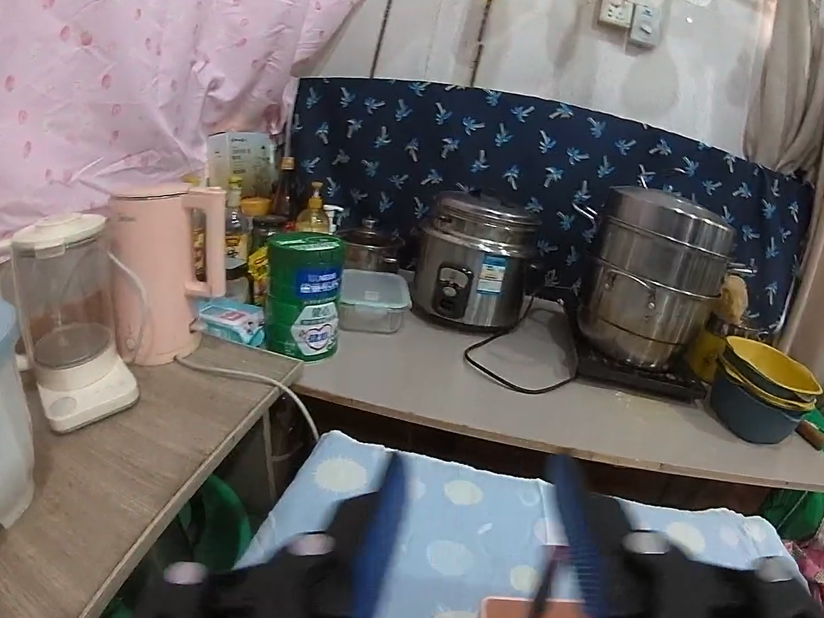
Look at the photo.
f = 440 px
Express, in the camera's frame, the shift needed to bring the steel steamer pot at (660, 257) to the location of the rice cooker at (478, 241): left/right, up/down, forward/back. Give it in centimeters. left 31.7 centimeters, up 4.3 centimeters, forward 10.6 centimeters
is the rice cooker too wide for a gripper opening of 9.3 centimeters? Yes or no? yes
